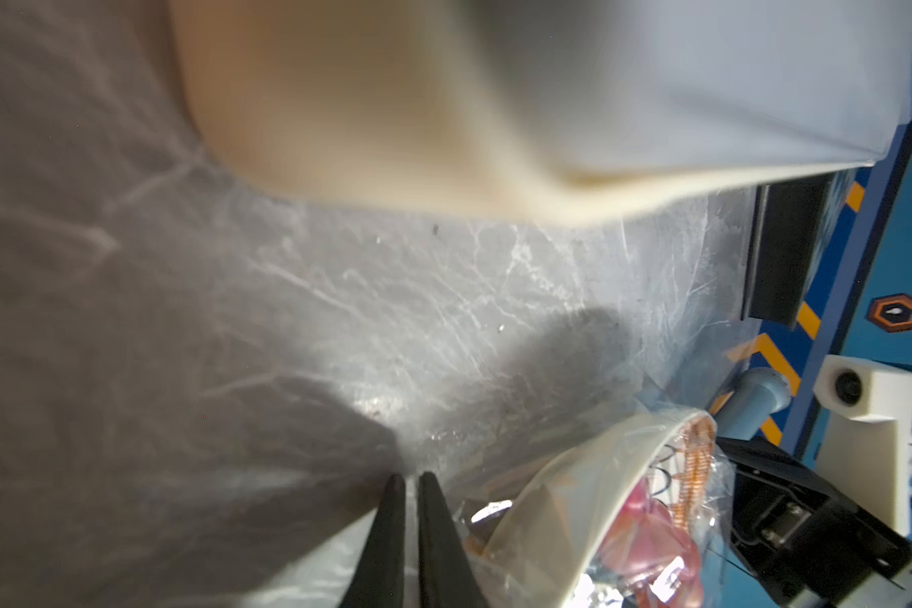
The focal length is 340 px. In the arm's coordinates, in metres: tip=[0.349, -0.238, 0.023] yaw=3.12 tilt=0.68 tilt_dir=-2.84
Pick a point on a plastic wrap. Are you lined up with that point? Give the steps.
Plastic wrap: at (603, 524)
Spot straight below the gripper: (403, 477)
Error right in the picture ≈ 0.038 m
Error up in the picture ≈ -0.006 m
Picture right, in the arm's axes = (cos(yaw), sin(yaw)) = (cos(3.12), sin(3.12)) = (-1.000, 0.022)
Picture up, in the arm's axes = (-sin(yaw), cos(yaw)) = (-0.022, -1.000)
Move = error right × picture right + error up × picture up = 0.038 × (-1.000, 0.022) + (-0.006) × (-0.022, -1.000) = (-0.038, 0.007) m
New position = tip + move = (0.349, -0.238) + (-0.038, 0.007) = (0.311, -0.231) m
Length of the move = √((-0.038)² + 0.007²) = 0.039 m
Lined up (within 0.02 m)? 0.039 ≥ 0.02, so no
